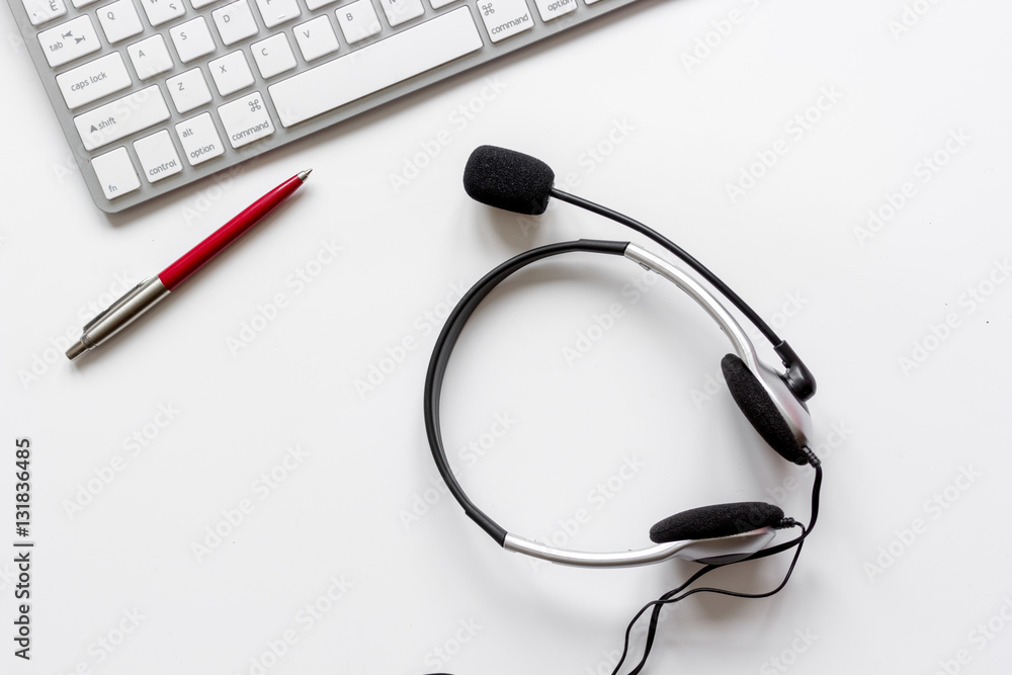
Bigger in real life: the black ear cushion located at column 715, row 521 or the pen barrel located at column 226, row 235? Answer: the pen barrel
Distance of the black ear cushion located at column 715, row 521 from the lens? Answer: ~32.8 centimeters
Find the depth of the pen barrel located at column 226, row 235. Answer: ~38.0 centimeters
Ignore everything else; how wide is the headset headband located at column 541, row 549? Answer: ~13.1 centimeters
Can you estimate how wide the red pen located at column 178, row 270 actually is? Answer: ~0.9 centimeters
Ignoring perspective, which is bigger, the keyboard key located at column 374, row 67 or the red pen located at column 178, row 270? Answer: the red pen
